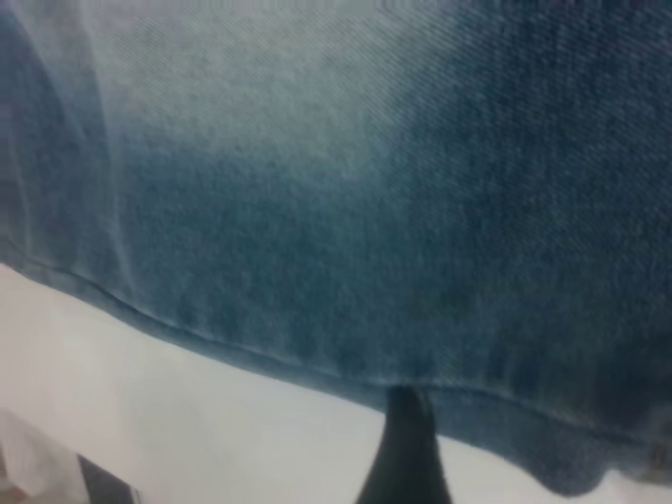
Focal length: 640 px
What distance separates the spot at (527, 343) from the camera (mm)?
about 142 mm
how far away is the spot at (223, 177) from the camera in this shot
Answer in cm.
about 17.8 cm
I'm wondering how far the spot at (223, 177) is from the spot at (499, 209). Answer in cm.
about 8.0 cm
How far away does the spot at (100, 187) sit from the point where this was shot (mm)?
about 216 mm
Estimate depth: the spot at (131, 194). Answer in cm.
about 20.4 cm
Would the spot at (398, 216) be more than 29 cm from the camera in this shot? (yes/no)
no
